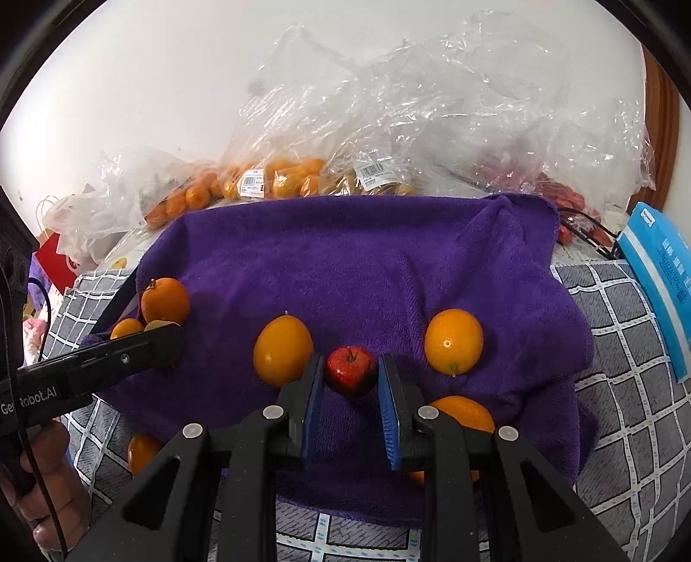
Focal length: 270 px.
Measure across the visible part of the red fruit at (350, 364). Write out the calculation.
Physical span ≈ 2.3 cm
Endpoints: (350, 346), (350, 397)
Apparent span = 397 − 346 = 51 px
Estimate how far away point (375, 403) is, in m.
0.126
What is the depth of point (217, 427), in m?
0.123
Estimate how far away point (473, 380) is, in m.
0.124
